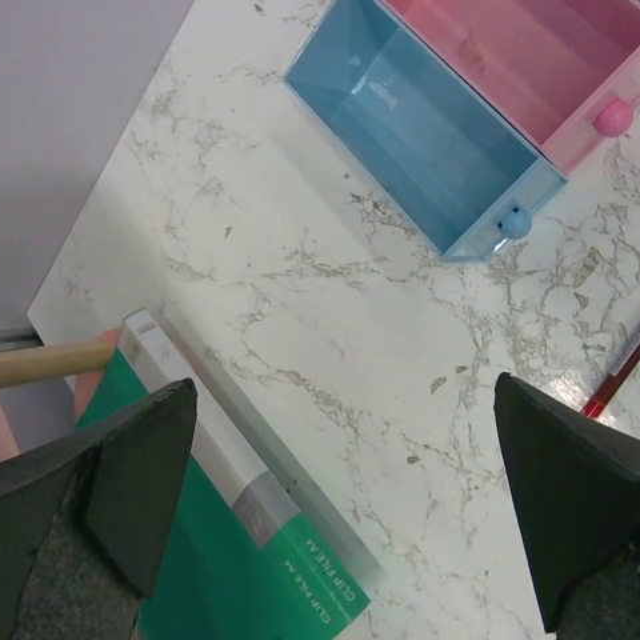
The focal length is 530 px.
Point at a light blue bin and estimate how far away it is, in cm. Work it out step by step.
Pixel: (467, 179)
Endpoints: (312, 35), (523, 235)
Size in the image = sqrt((523 - 312)^2 + (235 - 35)^2) = 291 px
Physical size ≈ 18.1 cm
Distance = focal length * physical size / size in the image = 530 * 18.1 / 291 = 33.0 cm
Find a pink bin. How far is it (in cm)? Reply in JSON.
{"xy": [568, 67], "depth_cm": 31.6}
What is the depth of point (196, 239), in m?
0.483
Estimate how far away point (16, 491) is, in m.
0.072
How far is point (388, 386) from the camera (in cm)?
39.7
